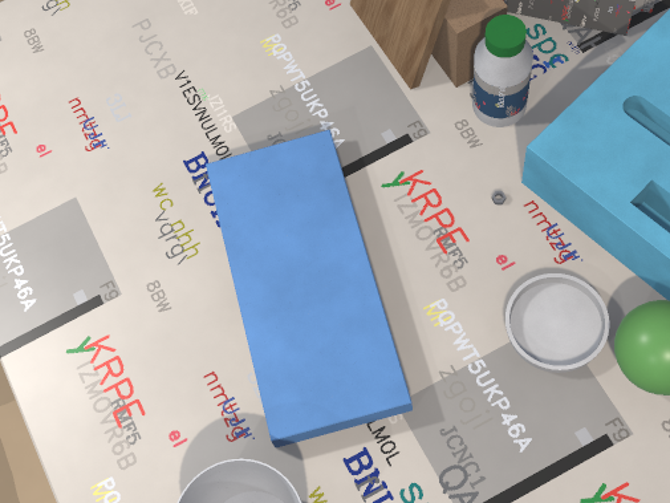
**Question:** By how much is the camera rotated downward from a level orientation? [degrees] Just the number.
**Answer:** 67

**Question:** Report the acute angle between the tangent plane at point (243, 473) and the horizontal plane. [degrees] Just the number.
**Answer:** 82

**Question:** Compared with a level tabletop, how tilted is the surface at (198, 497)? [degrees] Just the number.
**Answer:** 83

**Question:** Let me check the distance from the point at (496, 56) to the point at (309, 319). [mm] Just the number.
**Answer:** 242

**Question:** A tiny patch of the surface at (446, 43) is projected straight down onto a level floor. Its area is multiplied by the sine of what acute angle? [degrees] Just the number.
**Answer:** 0

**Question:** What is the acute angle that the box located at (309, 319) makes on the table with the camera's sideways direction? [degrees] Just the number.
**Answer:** 75

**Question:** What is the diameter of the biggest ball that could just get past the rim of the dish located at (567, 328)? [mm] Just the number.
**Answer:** 69

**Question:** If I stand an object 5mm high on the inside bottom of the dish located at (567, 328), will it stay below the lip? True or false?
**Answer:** true

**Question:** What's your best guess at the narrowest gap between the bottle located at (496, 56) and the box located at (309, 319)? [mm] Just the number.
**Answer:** 120

